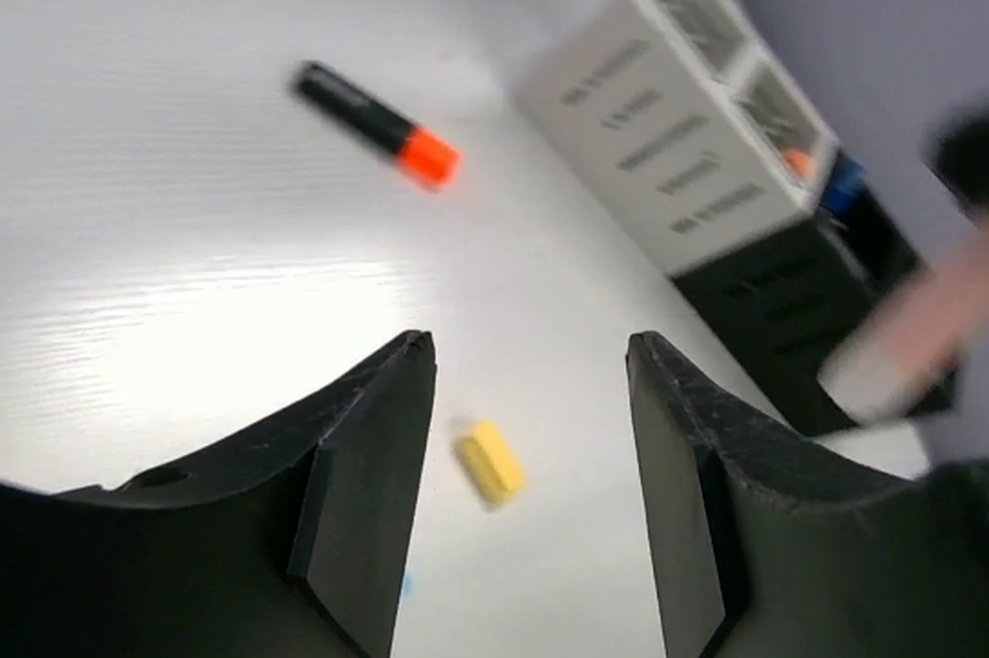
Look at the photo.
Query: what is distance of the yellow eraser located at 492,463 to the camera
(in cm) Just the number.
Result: 38.4
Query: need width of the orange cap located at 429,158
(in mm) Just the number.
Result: 34
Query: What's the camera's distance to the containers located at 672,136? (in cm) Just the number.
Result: 48.0
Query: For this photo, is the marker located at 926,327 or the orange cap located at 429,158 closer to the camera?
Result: marker
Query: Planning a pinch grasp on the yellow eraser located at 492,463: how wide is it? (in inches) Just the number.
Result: 1.0
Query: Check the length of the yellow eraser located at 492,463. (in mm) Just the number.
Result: 44
